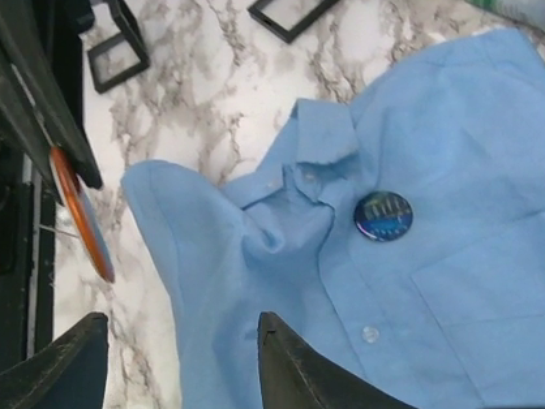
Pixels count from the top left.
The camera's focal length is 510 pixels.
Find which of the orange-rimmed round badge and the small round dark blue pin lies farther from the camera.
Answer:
Between the orange-rimmed round badge and the small round dark blue pin, the greater distance from the camera belongs to the small round dark blue pin.
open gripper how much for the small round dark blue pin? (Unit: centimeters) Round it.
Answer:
To grasp the small round dark blue pin, the gripper must open about 4 cm.
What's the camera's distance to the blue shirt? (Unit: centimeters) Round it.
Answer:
The depth of the blue shirt is 34 cm.
